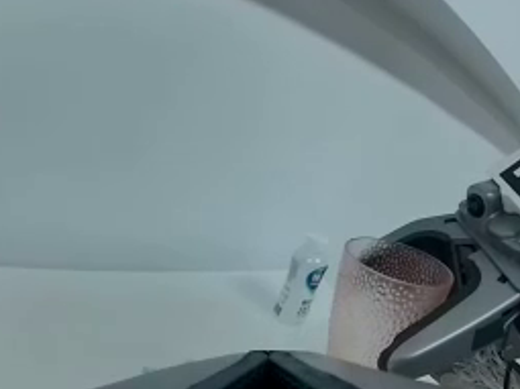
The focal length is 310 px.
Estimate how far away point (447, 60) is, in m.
0.83
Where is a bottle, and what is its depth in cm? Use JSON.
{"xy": [308, 280], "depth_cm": 54.8}
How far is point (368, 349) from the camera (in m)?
0.17
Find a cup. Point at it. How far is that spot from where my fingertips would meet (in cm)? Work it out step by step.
Where the fingertips would meet: pixel (286, 346), depth ≈ 11.0 cm
Cup: pixel (392, 300), depth ≈ 16.4 cm
Ahead = object depth - fingertip depth = 16.4 - 11.0 = 5.4 cm
Right of the fingertips ≈ 6.4 cm
Down from the fingertips ≈ 0.1 cm
Distance = √(ahead² + right² + down²) = √(5.4² + 6.4² + 0.1²) = 8.4 cm
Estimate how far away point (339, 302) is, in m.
0.19
